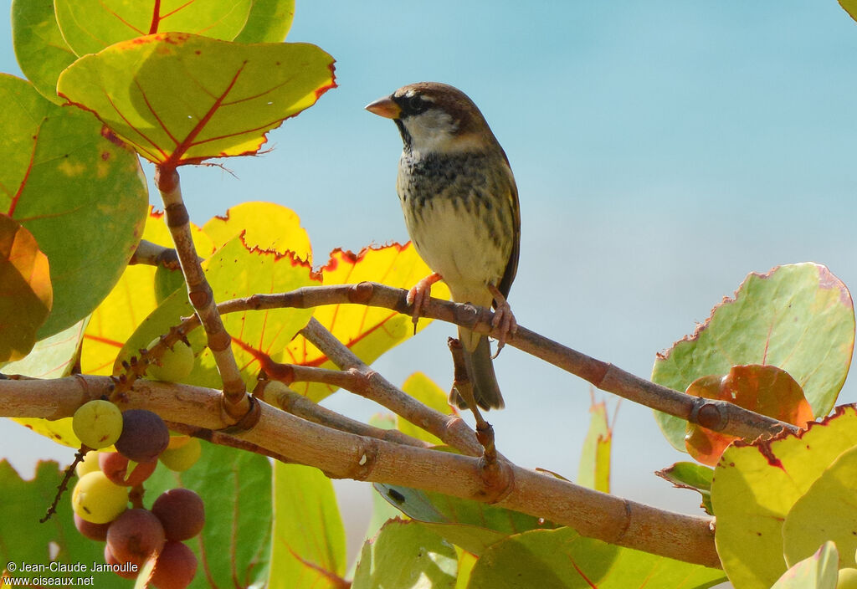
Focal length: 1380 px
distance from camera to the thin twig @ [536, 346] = 618 mm
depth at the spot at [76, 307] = 589 mm
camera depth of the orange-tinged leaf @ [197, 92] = 501 mm
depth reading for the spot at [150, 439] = 547 mm
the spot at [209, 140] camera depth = 518 mm
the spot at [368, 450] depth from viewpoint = 572 mm
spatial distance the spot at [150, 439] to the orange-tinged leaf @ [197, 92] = 141 mm
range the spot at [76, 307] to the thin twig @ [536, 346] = 201 mm
